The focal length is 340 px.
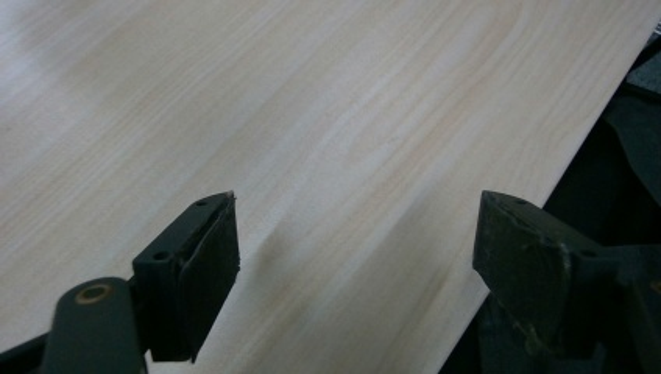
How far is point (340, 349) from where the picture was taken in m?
0.108

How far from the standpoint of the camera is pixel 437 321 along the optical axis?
0.361ft

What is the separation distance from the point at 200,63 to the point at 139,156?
0.161 ft

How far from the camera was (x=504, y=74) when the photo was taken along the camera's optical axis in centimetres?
14.3

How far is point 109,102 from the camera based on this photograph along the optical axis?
0.143 meters

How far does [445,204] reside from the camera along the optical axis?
124 millimetres

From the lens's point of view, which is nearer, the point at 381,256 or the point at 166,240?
the point at 166,240

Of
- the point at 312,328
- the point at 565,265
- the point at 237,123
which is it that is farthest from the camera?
the point at 237,123

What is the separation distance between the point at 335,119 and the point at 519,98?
0.251ft

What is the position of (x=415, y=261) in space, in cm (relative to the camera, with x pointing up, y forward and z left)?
(-2.6, 11.7, -2.9)

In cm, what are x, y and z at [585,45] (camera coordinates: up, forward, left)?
(6.2, 14.7, -11.2)

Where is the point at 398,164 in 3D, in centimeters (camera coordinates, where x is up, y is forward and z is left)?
(0.9, 13.0, -2.6)

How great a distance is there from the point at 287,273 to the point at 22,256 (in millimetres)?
96

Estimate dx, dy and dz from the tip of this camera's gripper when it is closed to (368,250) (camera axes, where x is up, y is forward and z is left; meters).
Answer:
(-0.015, 0.005, -0.004)

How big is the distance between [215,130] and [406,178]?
7.8cm

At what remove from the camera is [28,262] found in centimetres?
12.0

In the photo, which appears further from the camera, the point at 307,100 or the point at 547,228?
the point at 307,100

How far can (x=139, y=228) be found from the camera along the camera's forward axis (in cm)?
12.4

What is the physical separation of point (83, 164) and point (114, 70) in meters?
0.045

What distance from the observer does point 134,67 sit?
14.9 cm

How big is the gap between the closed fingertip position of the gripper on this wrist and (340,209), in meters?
0.012

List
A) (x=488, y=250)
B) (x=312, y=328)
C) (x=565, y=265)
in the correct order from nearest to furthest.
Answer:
(x=565, y=265) → (x=488, y=250) → (x=312, y=328)

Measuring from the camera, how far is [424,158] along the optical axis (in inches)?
5.14

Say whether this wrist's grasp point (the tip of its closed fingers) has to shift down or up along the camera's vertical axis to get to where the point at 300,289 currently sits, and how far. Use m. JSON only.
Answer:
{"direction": "down", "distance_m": 0.027}

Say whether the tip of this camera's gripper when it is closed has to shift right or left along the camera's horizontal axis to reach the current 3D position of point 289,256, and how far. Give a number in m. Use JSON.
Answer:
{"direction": "left", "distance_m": 0.024}

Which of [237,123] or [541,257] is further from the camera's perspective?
[237,123]

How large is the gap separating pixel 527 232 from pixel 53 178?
163mm
